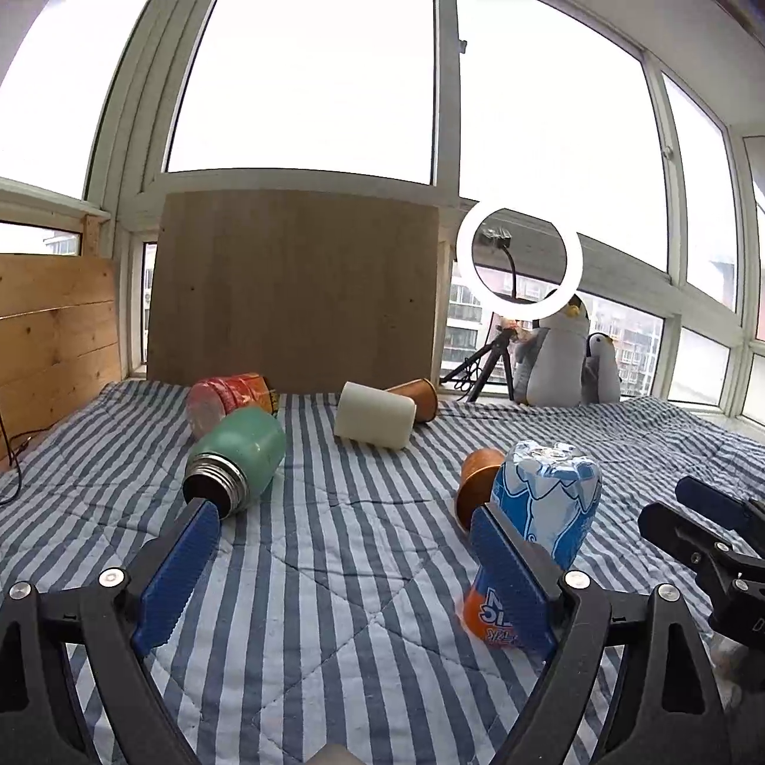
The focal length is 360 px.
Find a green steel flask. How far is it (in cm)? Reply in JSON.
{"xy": [230, 466], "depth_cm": 27.9}
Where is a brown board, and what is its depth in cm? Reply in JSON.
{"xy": [312, 290], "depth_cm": 64.0}
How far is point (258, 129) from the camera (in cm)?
60.3
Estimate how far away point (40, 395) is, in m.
0.409
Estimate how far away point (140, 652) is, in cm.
5.1
